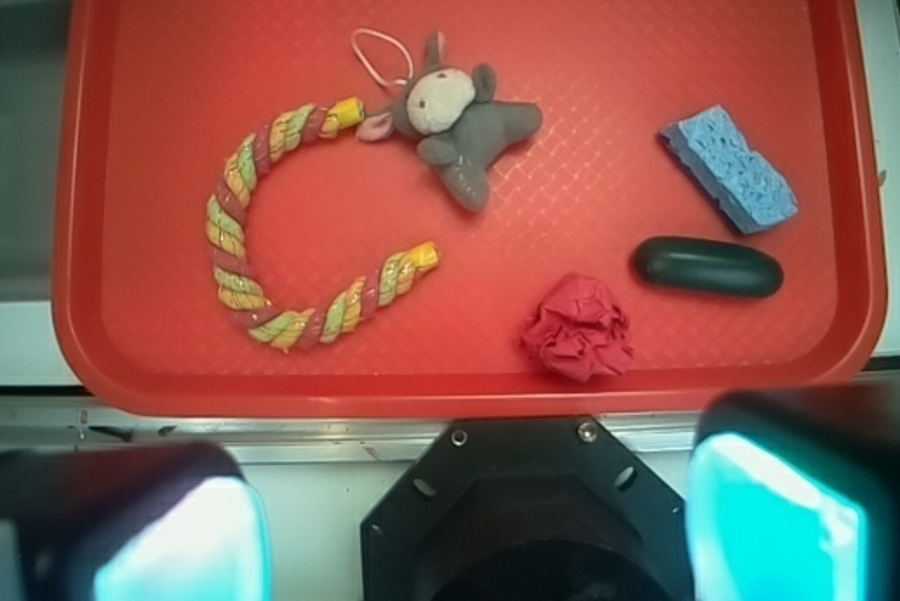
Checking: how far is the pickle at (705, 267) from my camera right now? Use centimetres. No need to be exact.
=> 28cm
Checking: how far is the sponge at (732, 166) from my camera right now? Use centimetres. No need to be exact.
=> 29cm
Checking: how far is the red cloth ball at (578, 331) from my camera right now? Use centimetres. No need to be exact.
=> 26cm
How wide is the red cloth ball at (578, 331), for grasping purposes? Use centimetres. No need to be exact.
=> 5cm
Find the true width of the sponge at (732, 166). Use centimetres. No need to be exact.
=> 3cm
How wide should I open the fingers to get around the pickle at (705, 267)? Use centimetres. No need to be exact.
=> 3cm
